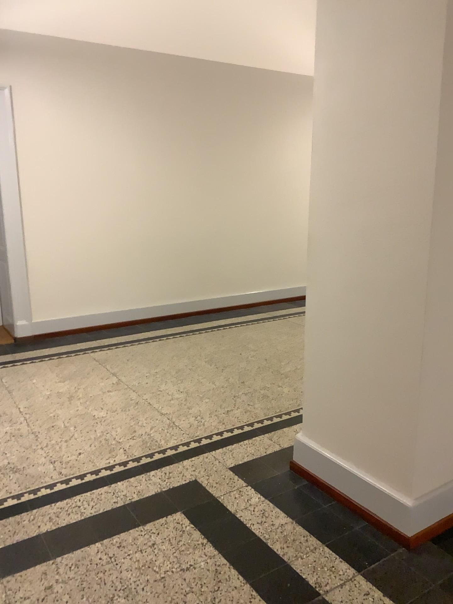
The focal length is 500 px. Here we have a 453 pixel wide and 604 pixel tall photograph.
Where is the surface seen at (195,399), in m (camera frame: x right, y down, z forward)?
(-0.22, 0.77, 3.74)

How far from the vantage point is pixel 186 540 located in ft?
7.21

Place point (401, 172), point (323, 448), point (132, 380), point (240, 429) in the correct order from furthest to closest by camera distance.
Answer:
point (132, 380)
point (240, 429)
point (323, 448)
point (401, 172)

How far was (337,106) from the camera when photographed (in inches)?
89.4

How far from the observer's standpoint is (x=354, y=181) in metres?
2.23

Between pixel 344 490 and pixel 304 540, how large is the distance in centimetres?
36

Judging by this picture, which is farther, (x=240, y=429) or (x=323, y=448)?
(x=240, y=429)

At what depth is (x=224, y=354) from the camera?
15.7 ft

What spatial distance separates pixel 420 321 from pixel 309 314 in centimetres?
65

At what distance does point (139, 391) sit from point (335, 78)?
8.59 ft

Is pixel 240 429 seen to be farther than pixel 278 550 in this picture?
Yes

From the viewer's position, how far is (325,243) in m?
2.40

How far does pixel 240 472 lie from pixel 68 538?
37.2 inches

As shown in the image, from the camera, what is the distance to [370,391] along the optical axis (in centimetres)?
228

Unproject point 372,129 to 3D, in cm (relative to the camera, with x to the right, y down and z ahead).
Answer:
(61, -69, 210)

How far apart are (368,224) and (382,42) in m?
0.72

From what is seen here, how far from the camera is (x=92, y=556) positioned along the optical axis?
2100 millimetres

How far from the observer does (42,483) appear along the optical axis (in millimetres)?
2625

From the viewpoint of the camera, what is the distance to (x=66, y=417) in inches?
134

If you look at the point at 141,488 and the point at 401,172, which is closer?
the point at 401,172

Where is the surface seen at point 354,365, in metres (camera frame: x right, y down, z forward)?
(0.60, 0.33, 2.35)

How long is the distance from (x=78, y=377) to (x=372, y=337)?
2.73m

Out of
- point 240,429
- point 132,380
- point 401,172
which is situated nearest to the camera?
point 401,172
